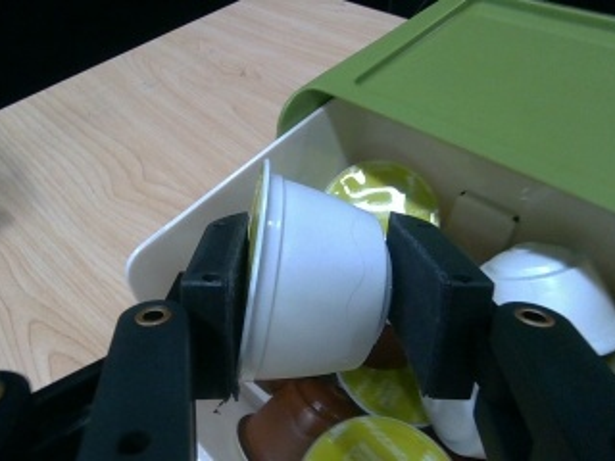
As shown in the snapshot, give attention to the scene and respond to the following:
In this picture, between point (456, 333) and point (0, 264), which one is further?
point (0, 264)

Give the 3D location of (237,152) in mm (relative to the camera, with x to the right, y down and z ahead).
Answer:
(-56, -62, 330)

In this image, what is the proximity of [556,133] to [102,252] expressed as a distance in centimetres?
25.4

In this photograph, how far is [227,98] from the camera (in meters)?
0.38

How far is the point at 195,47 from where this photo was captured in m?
0.45

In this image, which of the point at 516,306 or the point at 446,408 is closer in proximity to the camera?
the point at 516,306

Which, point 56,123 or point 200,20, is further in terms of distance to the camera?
point 200,20

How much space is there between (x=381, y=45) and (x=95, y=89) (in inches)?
13.15

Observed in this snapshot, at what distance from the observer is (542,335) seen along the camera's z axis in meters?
0.07

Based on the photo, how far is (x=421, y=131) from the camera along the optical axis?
138 mm

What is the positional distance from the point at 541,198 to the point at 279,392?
12.6 cm

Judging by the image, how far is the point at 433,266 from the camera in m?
0.08

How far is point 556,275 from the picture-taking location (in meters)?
0.15

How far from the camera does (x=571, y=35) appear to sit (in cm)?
18.9

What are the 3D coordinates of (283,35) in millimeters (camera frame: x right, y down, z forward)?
(-27, -217, 462)

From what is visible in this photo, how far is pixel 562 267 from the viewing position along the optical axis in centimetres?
15.6

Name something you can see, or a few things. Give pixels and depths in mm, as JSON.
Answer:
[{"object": "white green-lidded box", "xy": [187, 235], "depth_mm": 140}]
